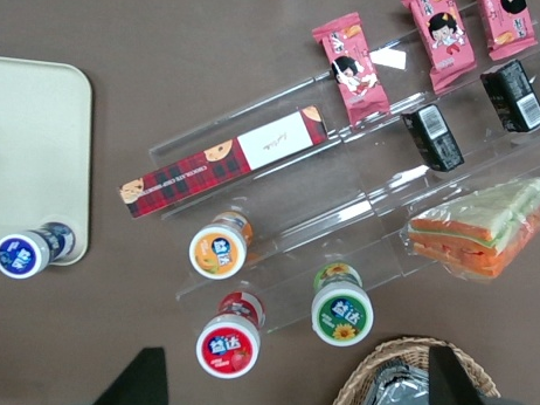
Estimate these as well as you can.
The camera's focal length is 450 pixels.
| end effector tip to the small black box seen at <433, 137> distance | 0.351 meters |
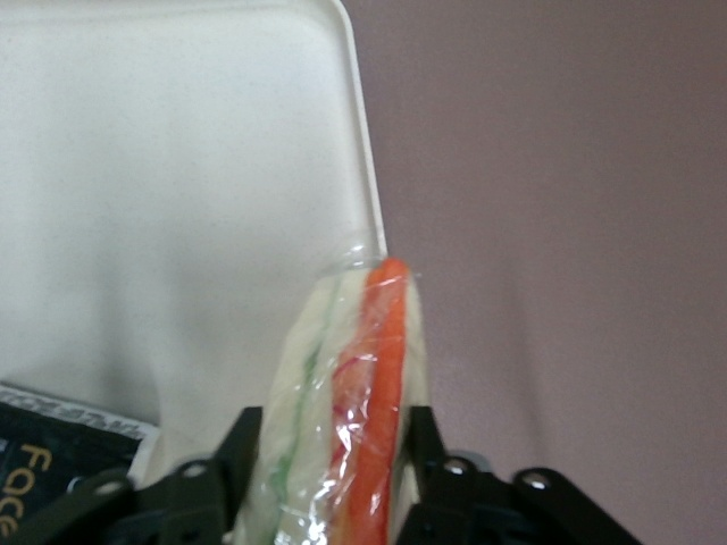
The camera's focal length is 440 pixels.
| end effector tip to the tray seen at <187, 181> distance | 0.128 meters |
